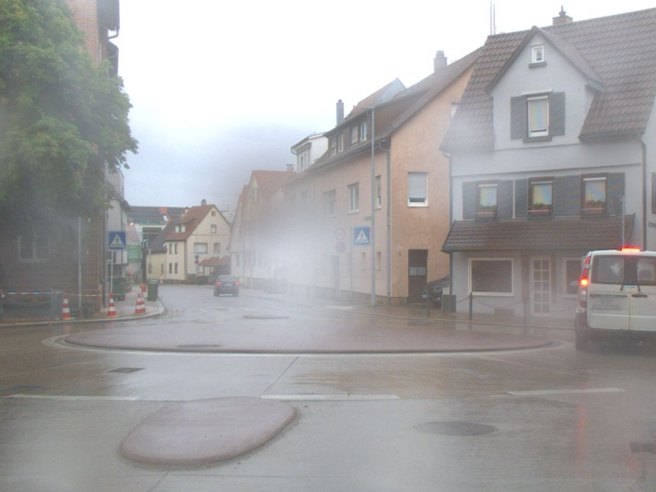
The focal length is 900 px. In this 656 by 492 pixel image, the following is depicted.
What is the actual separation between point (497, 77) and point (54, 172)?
14569mm

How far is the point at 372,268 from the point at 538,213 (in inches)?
525

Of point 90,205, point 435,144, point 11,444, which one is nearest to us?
point 11,444

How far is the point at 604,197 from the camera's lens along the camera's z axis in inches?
1103

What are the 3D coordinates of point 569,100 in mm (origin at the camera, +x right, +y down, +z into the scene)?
(7785, -4489, 28589)

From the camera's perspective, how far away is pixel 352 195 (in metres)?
45.7

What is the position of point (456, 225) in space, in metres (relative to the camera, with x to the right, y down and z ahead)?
(4.51, -0.68, 31.35)

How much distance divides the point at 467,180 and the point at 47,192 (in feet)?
45.6

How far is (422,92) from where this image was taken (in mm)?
42496

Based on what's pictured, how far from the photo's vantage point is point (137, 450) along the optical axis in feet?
23.8

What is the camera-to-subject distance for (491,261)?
30.6 meters

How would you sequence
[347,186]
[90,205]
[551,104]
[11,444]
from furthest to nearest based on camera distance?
[347,186]
[90,205]
[551,104]
[11,444]

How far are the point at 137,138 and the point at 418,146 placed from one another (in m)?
12.3

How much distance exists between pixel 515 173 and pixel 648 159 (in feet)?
14.9

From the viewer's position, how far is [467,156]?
31.2 metres

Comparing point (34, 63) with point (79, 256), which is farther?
point (79, 256)

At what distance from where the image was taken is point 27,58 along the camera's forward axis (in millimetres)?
30030

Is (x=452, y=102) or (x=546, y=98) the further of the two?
(x=452, y=102)

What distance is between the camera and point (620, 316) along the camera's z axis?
612 inches

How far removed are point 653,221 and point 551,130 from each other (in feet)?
14.1

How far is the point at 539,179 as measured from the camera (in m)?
29.4

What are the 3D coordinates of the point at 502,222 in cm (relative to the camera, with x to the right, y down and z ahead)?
(593, -77, 3008)

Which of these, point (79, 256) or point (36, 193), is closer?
point (36, 193)
